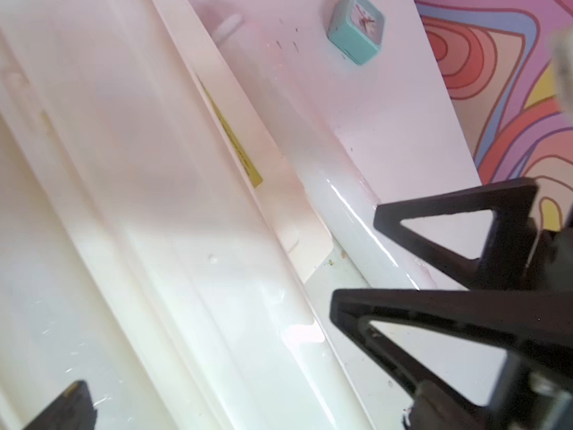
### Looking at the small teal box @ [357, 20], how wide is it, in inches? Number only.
3

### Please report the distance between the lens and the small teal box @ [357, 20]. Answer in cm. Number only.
41

